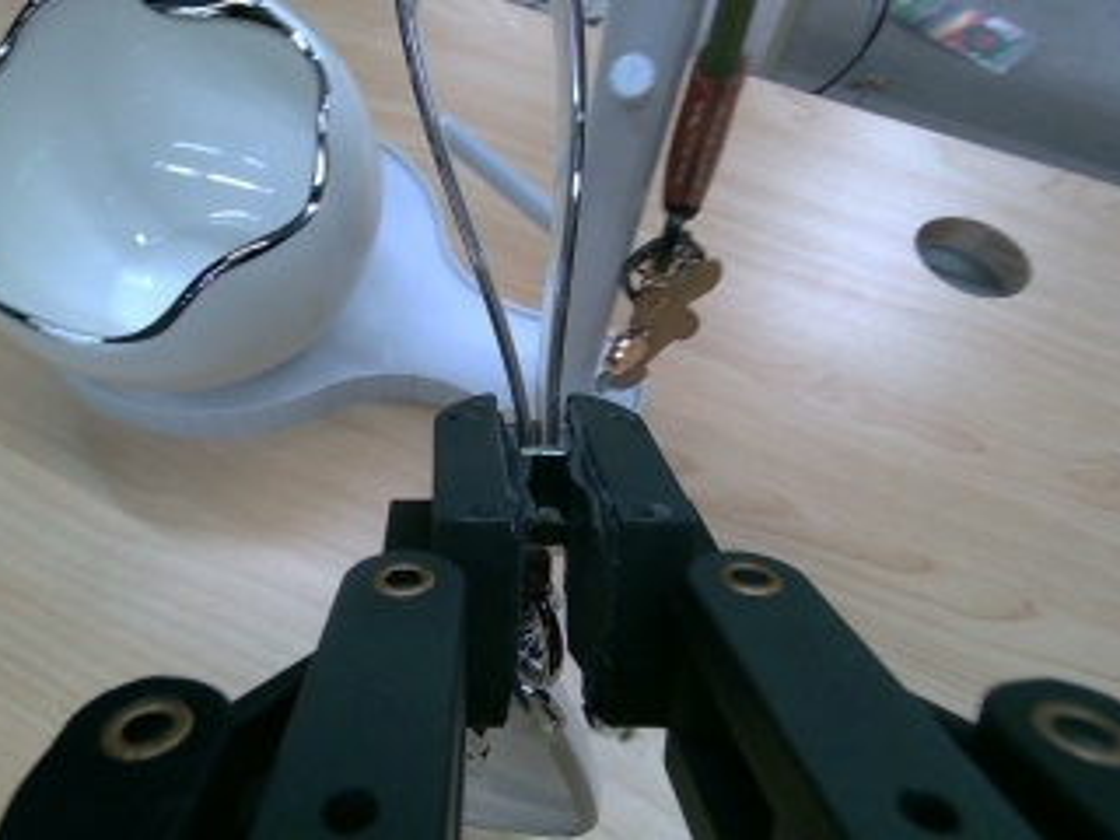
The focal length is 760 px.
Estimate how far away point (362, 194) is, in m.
0.227
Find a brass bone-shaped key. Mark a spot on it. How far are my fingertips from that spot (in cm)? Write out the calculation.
Where the fingertips would meet: pixel (531, 463), depth: about 11.2 cm
Brass bone-shaped key: pixel (666, 323), depth: about 24.2 cm
Ahead = object depth - fingertip depth = 24.2 - 11.2 = 13.0 cm
Right of the fingertips: about 5.3 cm
Down from the fingertips: about -3.7 cm
Distance = sqrt(ahead^2 + right^2 + down^2) = sqrt(13.0^2 + 5.3^2 + (-3.7)^2) = 14.5 cm
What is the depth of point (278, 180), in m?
0.268
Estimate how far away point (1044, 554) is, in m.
0.258
